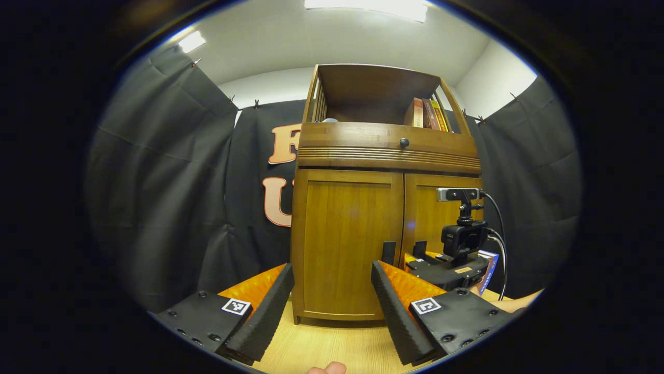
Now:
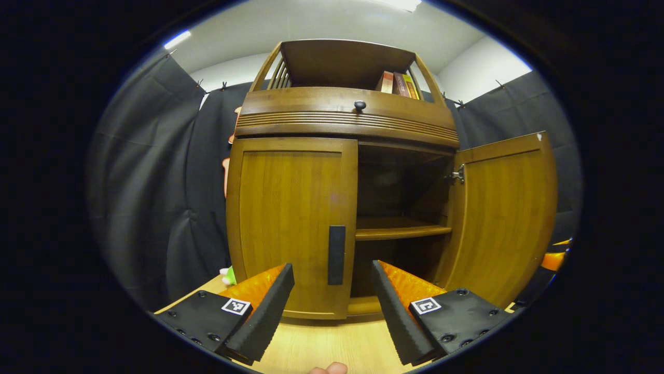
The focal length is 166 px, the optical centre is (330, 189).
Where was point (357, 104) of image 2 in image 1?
[401, 141]
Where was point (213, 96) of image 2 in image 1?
[247, 114]
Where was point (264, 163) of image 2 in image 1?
[328, 192]
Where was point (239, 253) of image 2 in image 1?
[301, 266]
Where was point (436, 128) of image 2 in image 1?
[463, 158]
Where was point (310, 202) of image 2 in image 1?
[367, 224]
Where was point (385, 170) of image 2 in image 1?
hidden
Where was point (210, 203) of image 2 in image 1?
[249, 218]
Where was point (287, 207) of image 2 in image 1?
[347, 228]
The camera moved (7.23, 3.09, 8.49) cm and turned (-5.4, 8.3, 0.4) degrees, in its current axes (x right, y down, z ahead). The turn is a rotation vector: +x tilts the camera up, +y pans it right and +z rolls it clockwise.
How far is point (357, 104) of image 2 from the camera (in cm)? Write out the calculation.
In image 1: (401, 141)
Lens distortion: too large to triangulate
Depth ≈ 32.0 cm
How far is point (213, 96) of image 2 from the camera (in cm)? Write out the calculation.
In image 1: (247, 114)
Lens distortion: too large to triangulate
Depth ≈ 83.7 cm
